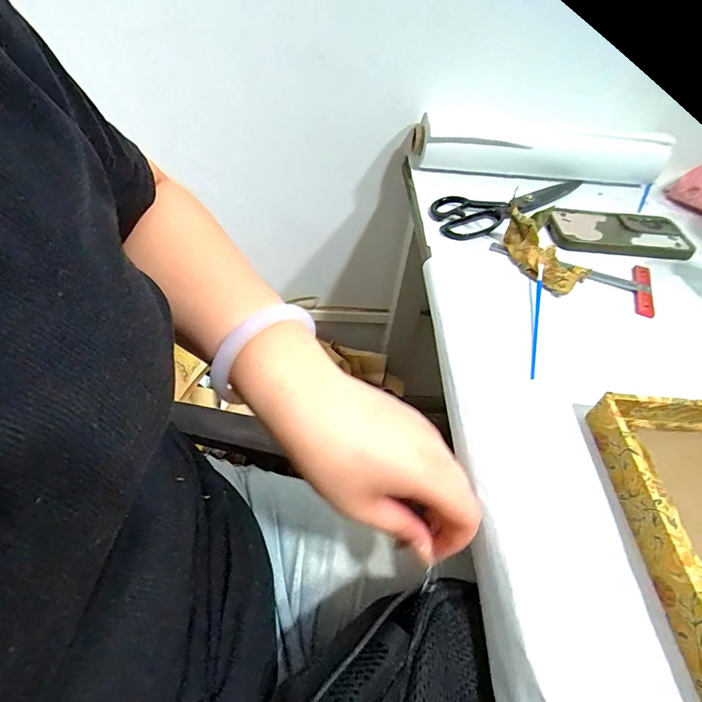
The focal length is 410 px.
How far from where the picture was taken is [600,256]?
1.546 feet

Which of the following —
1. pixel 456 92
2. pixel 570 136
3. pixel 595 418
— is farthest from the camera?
pixel 570 136

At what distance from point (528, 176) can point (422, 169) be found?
0.503ft

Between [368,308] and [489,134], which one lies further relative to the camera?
[368,308]

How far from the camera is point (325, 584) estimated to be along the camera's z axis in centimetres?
33.3

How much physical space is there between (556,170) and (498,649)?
1.909 ft

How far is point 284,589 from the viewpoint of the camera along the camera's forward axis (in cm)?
33.0

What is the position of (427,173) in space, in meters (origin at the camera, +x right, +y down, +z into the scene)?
(0.110, -0.256, 0.593)

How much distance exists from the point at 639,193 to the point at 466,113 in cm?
30.3

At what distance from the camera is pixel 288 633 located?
31.0cm

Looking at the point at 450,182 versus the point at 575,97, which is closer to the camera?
the point at 575,97

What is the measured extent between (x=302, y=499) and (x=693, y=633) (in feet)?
0.968

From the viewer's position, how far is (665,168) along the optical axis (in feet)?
1.862

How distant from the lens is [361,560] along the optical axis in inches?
13.73

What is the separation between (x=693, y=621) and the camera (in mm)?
213

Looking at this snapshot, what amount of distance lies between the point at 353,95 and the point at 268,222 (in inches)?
14.24

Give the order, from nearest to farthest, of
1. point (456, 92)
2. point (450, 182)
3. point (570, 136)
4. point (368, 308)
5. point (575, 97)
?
1. point (575, 97)
2. point (456, 92)
3. point (570, 136)
4. point (450, 182)
5. point (368, 308)

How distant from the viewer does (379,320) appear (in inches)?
34.11

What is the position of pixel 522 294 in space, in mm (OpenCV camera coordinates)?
(190, -62, 456)

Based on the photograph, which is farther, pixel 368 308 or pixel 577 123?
pixel 368 308

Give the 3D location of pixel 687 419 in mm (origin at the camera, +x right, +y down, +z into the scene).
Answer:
(253, 52, 309)

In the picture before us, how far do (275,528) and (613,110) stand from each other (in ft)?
1.858

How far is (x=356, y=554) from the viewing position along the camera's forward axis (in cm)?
35.2
